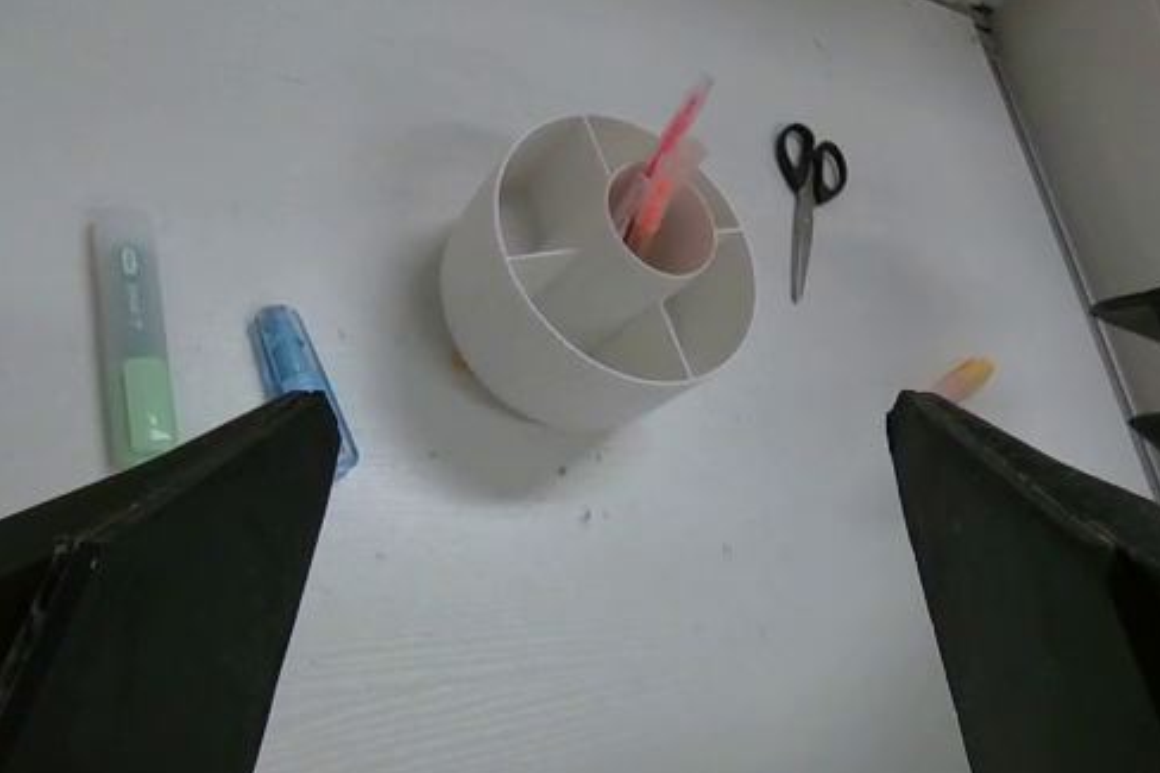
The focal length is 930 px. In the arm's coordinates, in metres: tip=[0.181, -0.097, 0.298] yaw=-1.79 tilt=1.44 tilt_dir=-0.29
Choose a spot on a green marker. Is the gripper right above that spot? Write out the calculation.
Green marker: pixel (136, 376)
Spot straight below the gripper: (252, 671)
Offset right in the image ≈ -0.070 m
Offset up in the image ≈ 0.105 m
Image right, in the arm's axes = (cos(yaw), sin(yaw)) = (cos(-1.79), sin(-1.79)) = (-0.217, -0.976)
Image up, in the arm's axes = (-sin(yaw), cos(yaw)) = (0.976, -0.217)
Move = offset right · image right + offset up · image up = -0.070 · (-0.217, -0.976) + 0.105 · (0.976, -0.217) = (0.118, 0.046) m
Target = tip + move = (0.181, -0.097) + (0.118, 0.046) = (0.299, -0.051) m
Distance to move = √(0.118² + 0.046²) = 0.127 m
Lined up (within 0.02 m)? 0.127 ≥ 0.02, so no
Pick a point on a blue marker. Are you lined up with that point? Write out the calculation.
Blue marker: pixel (286, 353)
Spot straight below the gripper: (252, 671)
Offset right in the image ≈ -0.015 m (measured in the arm's xy plane; from this camera angle, the point appears right of the landing spot)
Offset up in the image ≈ 0.132 m
Image right, in the arm's axes = (cos(yaw), sin(yaw)) = (cos(-1.79), sin(-1.79)) = (-0.217, -0.976)
Image up, in the arm's axes = (-sin(yaw), cos(yaw)) = (0.976, -0.217)
Move = offset right · image right + offset up · image up = -0.015 · (-0.217, -0.976) + 0.132 · (0.976, -0.217) = (0.132, -0.014) m
Target = tip + move = (0.181, -0.097) + (0.132, -0.014) = (0.313, -0.111) m
Distance to move = √(0.132² + (-0.014)²) = 0.133 m
Lined up (within 0.02 m)? 0.133 ≥ 0.02, so no
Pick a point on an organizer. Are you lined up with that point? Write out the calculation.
Organizer: pixel (638, 317)
Spot straight below the gripper: (252, 671)
Offset right in the image ≈ 0.131 m
Offset up in the image ≈ 0.162 m
Image right, in the arm's axes = (cos(yaw), sin(yaw)) = (cos(-1.79), sin(-1.79)) = (-0.217, -0.976)
Image up, in the arm's axes = (-sin(yaw), cos(yaw)) = (0.976, -0.217)
Move = offset right · image right + offset up · image up = 0.131 · (-0.217, -0.976) + 0.162 · (0.976, -0.217) = (0.130, -0.163) m
Target = tip + move = (0.181, -0.097) + (0.130, -0.163) = (0.311, -0.260) m
Distance to move = √(0.130² + (-0.163)²) = 0.208 m
Lined up (within 0.02 m)? 0.208 ≥ 0.02, so no
